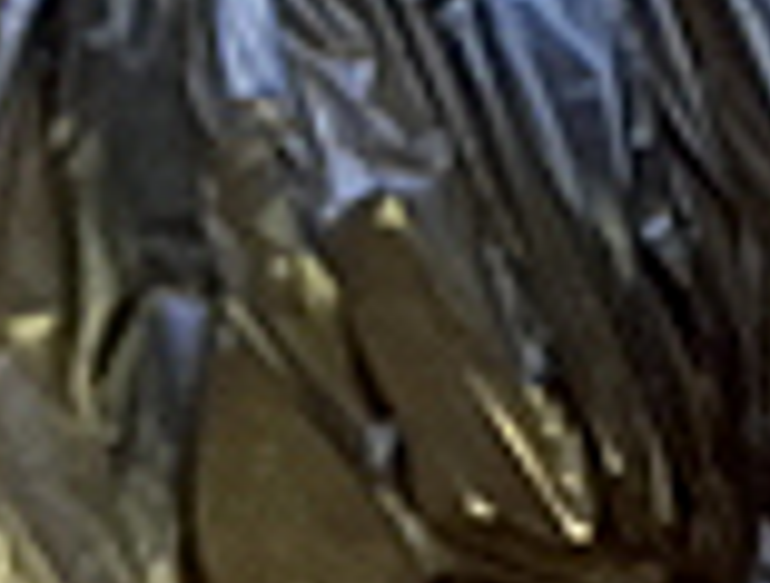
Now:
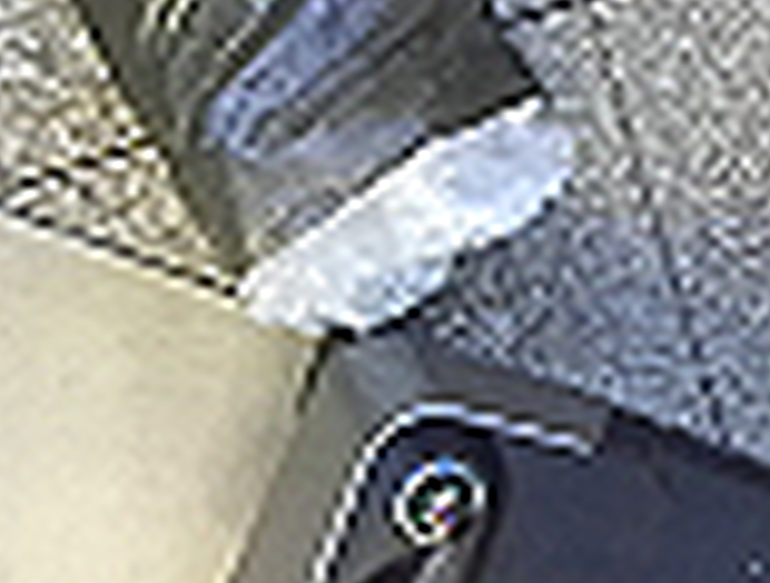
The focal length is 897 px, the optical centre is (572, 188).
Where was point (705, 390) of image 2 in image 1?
hidden
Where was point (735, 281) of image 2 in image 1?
out of view
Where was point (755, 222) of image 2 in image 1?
out of view
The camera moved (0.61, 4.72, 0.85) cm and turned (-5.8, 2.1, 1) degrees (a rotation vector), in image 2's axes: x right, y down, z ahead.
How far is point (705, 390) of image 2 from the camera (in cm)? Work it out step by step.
Same point in image 1: hidden, so can't triangulate
Estimated depth ≈ 96.1 cm
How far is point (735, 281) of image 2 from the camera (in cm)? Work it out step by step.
Same point in image 1: out of view, so can't triangulate
Estimated depth ≈ 96.4 cm
